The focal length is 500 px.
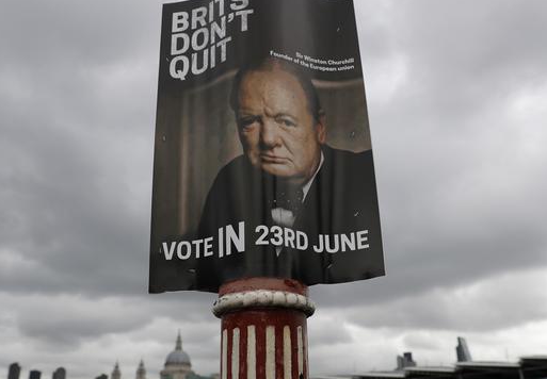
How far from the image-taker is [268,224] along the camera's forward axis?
4.92m

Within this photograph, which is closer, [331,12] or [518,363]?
[331,12]

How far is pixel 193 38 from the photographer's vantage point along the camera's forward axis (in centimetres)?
640

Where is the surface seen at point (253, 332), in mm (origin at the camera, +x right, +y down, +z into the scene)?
(-195, 1378, 4740)

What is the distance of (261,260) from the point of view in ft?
15.7

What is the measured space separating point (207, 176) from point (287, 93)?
1.31 m

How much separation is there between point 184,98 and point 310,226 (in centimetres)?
229

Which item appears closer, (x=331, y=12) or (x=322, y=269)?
(x=322, y=269)

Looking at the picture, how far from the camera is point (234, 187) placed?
526 centimetres

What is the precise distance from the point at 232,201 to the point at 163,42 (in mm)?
2603

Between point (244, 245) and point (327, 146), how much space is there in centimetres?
160

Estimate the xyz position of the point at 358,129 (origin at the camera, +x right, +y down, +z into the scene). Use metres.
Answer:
(1.01, -0.71, 5.88)

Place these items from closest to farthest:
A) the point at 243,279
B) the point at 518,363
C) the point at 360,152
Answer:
the point at 243,279 < the point at 360,152 < the point at 518,363

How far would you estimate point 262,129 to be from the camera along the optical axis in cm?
554

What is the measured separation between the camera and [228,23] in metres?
6.08

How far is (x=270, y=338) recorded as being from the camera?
15.4 feet

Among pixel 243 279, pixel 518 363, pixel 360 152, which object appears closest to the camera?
pixel 243 279

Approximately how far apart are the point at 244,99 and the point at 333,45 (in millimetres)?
1432

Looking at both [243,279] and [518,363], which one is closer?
[243,279]

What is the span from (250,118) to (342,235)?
1680 mm

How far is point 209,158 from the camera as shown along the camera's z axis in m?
5.64

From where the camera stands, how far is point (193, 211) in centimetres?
543

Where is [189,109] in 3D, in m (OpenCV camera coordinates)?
(-1.00, -0.95, 6.01)
